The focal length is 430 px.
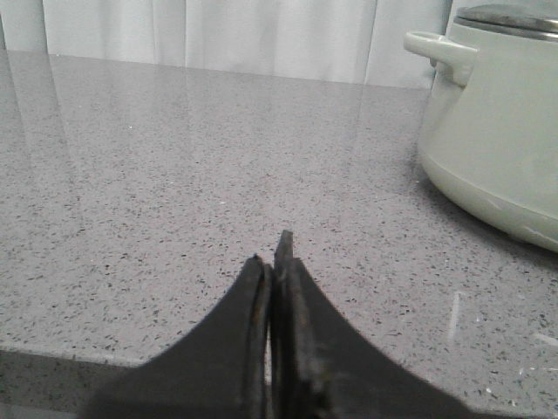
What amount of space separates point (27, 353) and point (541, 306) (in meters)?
0.262

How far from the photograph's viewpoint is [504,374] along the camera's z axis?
0.195 metres

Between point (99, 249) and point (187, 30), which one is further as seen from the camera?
point (187, 30)

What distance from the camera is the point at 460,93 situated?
29.6cm

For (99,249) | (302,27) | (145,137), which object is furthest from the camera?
(302,27)

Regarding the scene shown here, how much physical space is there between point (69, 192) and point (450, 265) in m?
0.274

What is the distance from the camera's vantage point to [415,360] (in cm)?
19.8

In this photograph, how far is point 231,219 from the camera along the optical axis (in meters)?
0.303

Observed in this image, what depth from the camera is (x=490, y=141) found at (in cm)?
27.7

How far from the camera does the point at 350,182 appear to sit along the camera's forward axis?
1.225 ft

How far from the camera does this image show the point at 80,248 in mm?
260

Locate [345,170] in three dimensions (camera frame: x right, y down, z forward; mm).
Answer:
(61, -18, 397)

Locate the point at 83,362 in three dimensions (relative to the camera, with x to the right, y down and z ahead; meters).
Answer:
(-0.086, 0.075, 0.188)

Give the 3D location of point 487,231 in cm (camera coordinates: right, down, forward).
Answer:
(15.1, 3.0, 31.2)

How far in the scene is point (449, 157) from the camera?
0.310 m

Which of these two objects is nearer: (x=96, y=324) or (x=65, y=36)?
(x=96, y=324)

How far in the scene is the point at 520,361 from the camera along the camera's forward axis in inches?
7.98

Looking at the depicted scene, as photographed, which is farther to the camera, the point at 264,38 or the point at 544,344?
the point at 264,38

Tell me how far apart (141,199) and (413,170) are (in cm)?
24.8

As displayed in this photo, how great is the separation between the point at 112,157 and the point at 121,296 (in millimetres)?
195

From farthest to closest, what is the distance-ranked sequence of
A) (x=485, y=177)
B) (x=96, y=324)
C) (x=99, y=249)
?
1. (x=485, y=177)
2. (x=99, y=249)
3. (x=96, y=324)

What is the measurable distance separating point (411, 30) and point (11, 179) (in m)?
0.622

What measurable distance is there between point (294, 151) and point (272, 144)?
0.091 ft
